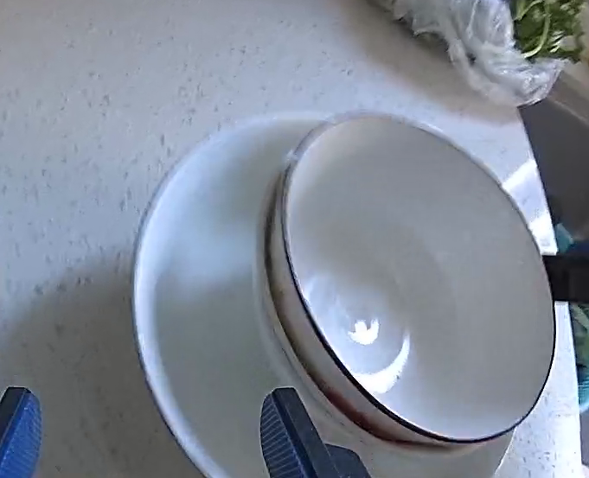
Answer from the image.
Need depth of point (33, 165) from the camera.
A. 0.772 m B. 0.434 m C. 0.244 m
C. 0.244 m
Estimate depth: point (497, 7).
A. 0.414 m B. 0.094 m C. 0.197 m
A. 0.414 m
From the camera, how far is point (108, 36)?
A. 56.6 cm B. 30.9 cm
B. 30.9 cm
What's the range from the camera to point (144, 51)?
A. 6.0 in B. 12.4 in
B. 12.4 in
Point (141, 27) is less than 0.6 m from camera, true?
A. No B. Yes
B. Yes
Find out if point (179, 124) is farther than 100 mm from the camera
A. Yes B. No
A. Yes
